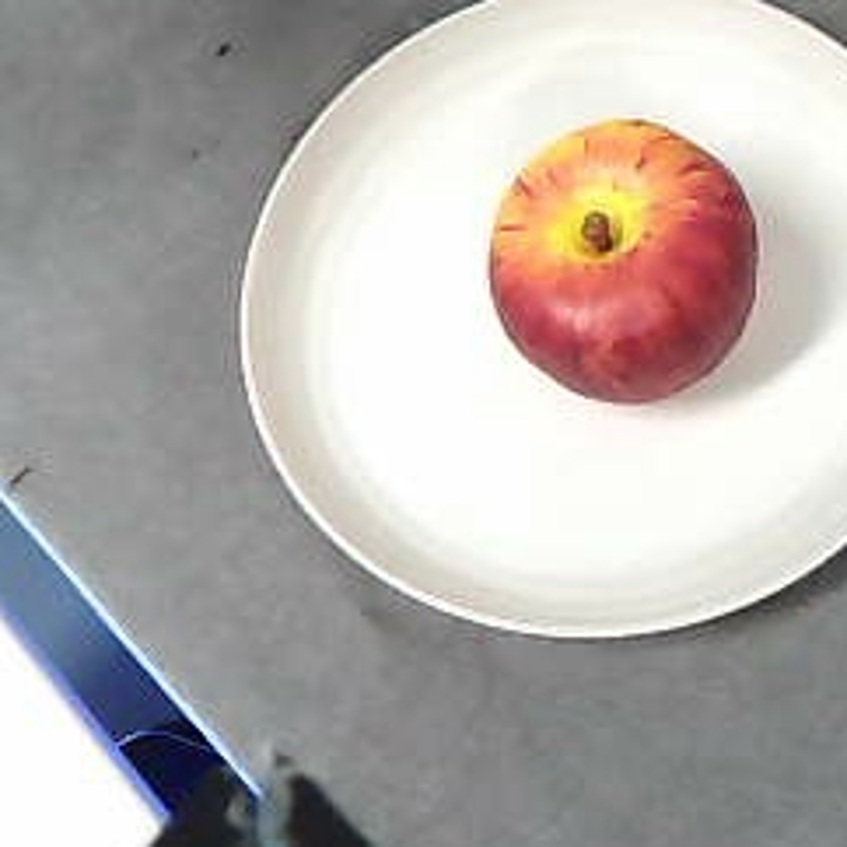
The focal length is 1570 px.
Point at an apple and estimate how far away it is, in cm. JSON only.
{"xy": [624, 225], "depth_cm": 40.6}
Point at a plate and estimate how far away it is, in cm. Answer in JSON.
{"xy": [533, 505], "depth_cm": 45.1}
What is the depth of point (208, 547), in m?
0.476
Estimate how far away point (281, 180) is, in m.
0.480
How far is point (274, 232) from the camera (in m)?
0.480
